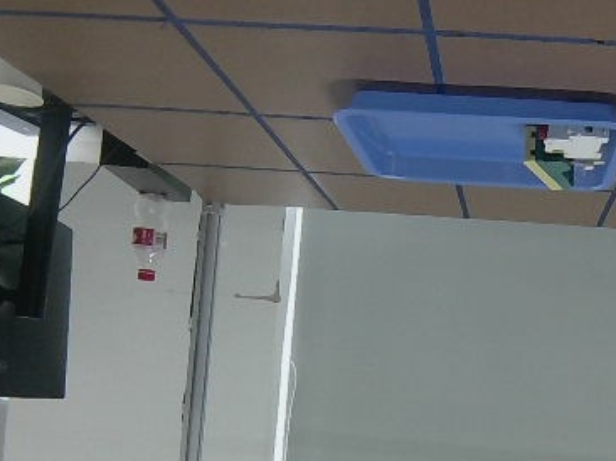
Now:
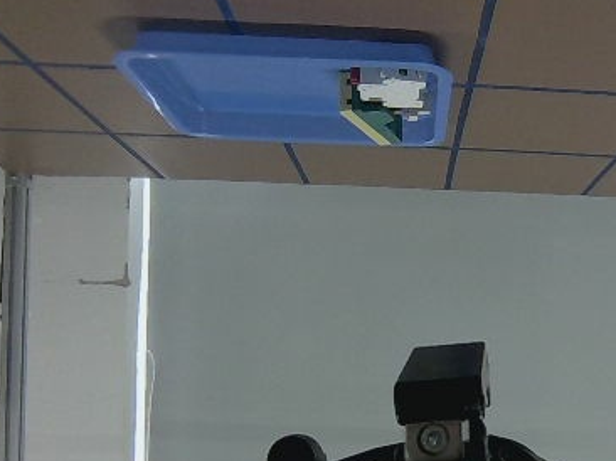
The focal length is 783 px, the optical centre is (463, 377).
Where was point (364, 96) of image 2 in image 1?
[548, 149]
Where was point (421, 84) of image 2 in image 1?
[604, 140]
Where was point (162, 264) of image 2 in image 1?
[309, 283]
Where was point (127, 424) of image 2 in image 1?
[269, 430]
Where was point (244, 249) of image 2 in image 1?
[385, 272]
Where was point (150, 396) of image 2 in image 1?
[291, 405]
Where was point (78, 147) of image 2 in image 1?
[271, 182]
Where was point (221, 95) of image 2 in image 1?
[412, 142]
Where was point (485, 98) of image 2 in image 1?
out of view
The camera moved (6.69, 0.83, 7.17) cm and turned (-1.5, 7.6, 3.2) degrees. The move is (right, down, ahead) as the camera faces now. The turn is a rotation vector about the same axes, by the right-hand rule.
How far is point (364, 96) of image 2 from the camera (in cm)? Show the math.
Match in image 1: (548, 149)
Lens distortion: small
Without the rotation = (548, 149) rotated by (1.5, -7.6, -3.2) degrees = (431, 126)
Shift in x = 431 - 364 = 67 px
Pixels from centre = 431 - 463 = -32 px
Depth = (focal length · move right - pixels from centre · move ahead) / shift = (783 · 6.69 - (-32) · 7.17) / 67 = (5238.27 - (-229.44)) / 67 = 5467.71 / 67 = 81.6 cm
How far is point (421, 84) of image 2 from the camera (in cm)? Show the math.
Match in image 1: (604, 140)
Lens distortion: small
Without the rotation = (604, 140) rotated by (1.5, -7.6, -3.2) degrees = (486, 116)
Shift in x = 486 - 421 = 65 px
Pixels from centre = 486 - 463 = 23 px
Depth = (focal length · move right - pixels from centre · move ahead) / shift = (783 · 6.69 - 23 · 7.17) / 65 = (5238.27 - 164.91) / 65 = 5073.36 / 65 = 78.1 cm
